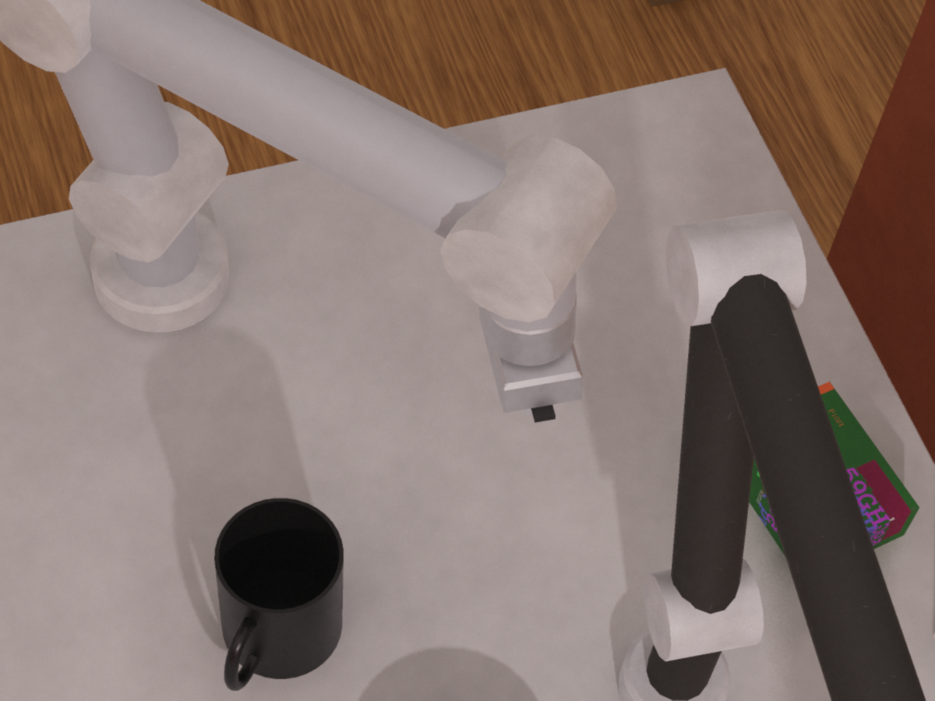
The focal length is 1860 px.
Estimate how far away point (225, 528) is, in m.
1.301
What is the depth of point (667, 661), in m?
1.296
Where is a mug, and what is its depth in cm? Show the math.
Position in the image: (279, 575)
Endpoints: (218, 597), (342, 587)
Span in the image = sqrt((342 - 218)^2 + (597 - 587)^2) = 124 px
True span: about 8.6 cm
Depth = focal length * true span / span in the image = 1860 * 8.6 / 124 = 129.0 cm
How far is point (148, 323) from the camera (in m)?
1.504
